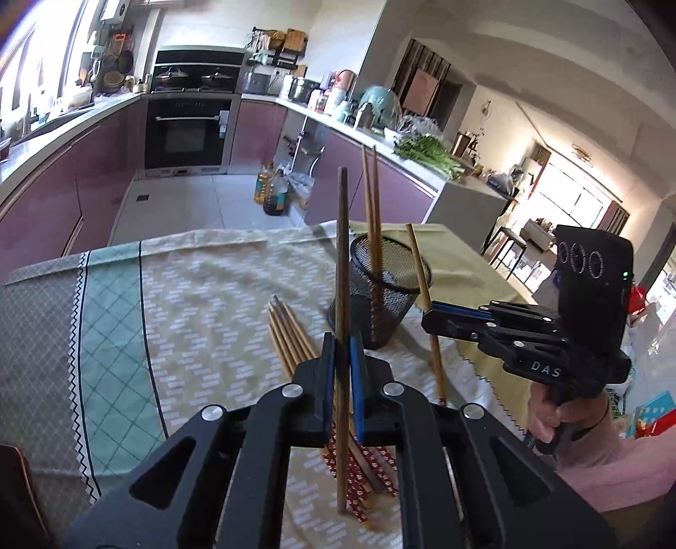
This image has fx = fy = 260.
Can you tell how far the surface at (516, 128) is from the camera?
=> 417.8 cm
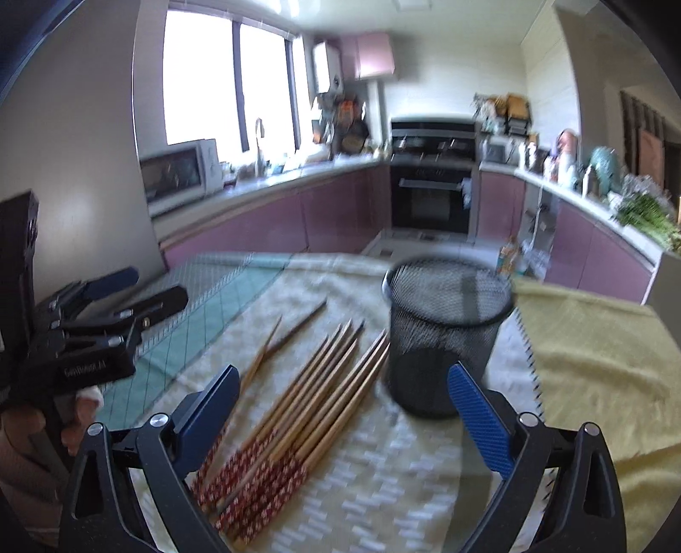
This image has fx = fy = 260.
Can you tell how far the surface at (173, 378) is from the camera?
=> 22.3 cm
